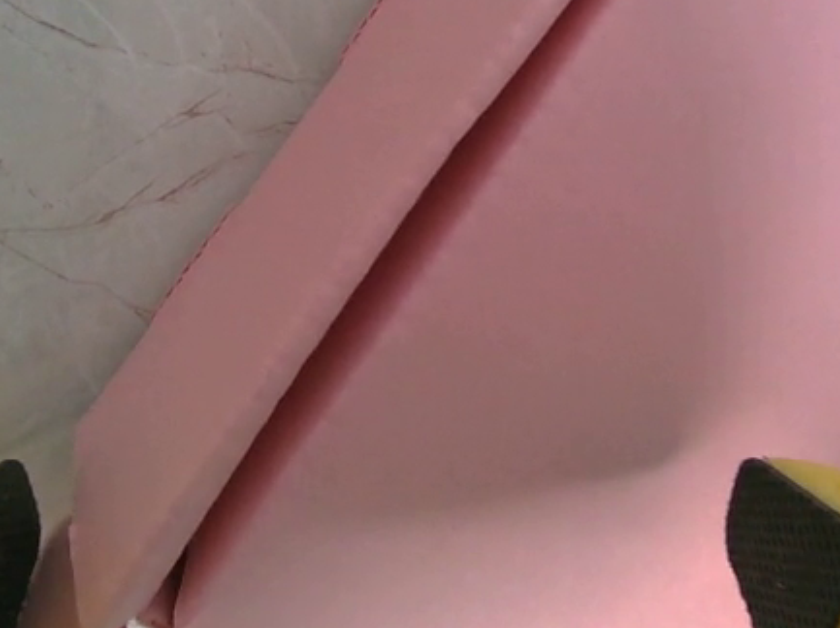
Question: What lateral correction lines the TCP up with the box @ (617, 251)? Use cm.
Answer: right by 2.7

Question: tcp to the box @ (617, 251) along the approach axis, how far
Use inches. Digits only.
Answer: 0.3

